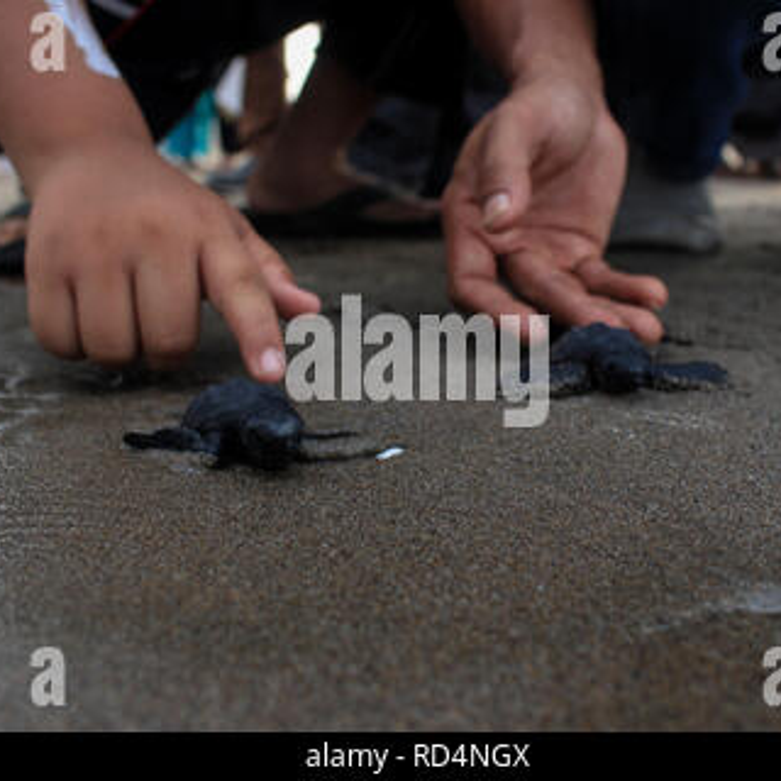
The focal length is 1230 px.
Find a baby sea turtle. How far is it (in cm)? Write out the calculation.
Position in the image: (252, 430)
Opposite edges: (128, 435), (379, 447)
Size in pixels = sqrt((379 - 128)^2 + (447 - 435)^2) = 251 px
Physical size: about 7.5 cm
Distance from the camera = focal length * physical size / size in pixels = 1230 * 7.5 / 251 = 36.8 cm
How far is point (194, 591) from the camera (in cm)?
30.2
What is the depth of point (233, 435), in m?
0.36
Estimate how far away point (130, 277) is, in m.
0.40
